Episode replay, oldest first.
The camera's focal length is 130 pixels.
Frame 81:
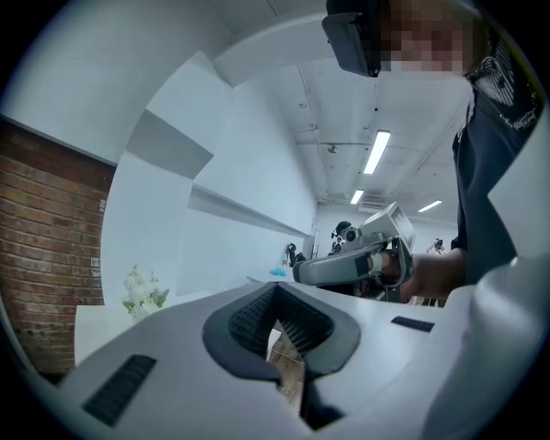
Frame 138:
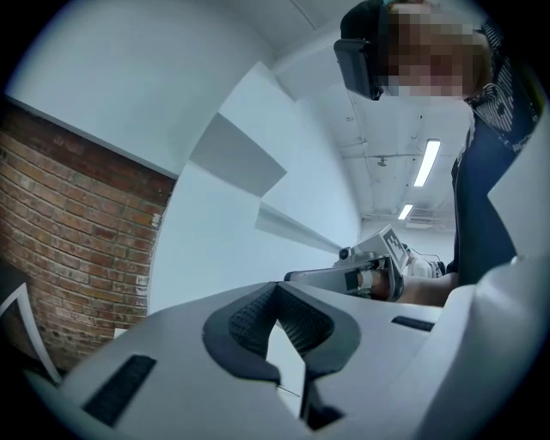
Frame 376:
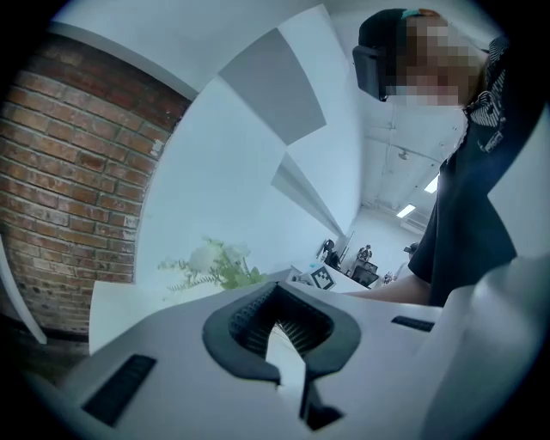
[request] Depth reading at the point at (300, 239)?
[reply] About 1.51 meters
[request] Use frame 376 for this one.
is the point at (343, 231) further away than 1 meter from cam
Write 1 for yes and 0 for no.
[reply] 1
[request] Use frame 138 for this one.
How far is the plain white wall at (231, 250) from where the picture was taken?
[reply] About 0.57 meters
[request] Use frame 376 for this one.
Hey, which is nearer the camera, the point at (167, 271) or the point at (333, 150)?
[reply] The point at (167, 271)
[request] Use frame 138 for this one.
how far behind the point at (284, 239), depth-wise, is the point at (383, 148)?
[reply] About 0.49 meters
